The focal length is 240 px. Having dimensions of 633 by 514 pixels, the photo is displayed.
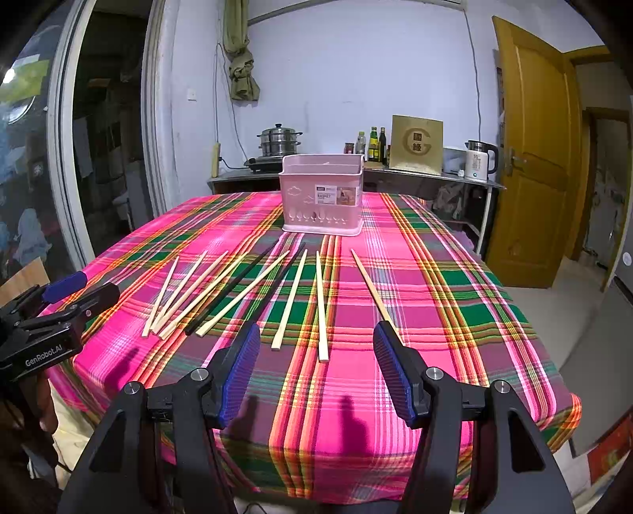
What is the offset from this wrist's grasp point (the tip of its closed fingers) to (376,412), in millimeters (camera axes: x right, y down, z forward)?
(43, 68, 16)

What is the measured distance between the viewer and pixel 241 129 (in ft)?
5.451

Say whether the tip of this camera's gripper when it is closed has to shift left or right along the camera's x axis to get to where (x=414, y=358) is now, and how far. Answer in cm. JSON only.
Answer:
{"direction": "right", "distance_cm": 3.6}

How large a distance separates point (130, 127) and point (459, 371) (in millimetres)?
3238

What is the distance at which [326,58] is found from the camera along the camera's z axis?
1.278 metres

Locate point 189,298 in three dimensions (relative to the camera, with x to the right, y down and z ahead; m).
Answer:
(-0.154, 0.041, 0.271)

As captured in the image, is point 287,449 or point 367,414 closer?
point 287,449

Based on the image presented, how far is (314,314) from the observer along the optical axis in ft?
0.799

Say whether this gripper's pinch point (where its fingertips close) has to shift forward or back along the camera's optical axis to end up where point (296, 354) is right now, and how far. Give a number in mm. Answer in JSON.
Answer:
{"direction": "forward", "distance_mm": 69}

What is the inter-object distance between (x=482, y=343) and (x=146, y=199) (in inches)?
81.24

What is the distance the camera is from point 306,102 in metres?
1.482

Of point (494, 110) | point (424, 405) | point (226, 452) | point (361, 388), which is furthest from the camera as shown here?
point (494, 110)

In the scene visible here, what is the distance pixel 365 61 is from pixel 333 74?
0.258 m

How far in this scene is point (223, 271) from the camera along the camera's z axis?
0.326m

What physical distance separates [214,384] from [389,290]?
23.8 cm

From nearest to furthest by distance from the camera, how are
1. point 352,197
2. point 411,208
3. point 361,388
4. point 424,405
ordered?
point 424,405 → point 361,388 → point 352,197 → point 411,208

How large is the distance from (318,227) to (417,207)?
313 mm

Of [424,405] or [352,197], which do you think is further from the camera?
[352,197]

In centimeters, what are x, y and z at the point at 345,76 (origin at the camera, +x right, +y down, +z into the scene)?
(21.7, -133.5, 133.0)

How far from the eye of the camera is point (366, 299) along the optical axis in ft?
0.857

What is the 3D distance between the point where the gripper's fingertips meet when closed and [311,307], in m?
0.125

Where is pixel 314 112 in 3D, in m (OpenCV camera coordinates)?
(-0.002, -1.103, 1.511)

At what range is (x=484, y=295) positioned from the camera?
247mm

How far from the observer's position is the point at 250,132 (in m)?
1.662

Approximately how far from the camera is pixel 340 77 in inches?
52.77

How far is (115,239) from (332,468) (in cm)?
317.0

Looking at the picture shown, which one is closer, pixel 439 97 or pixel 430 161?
pixel 430 161
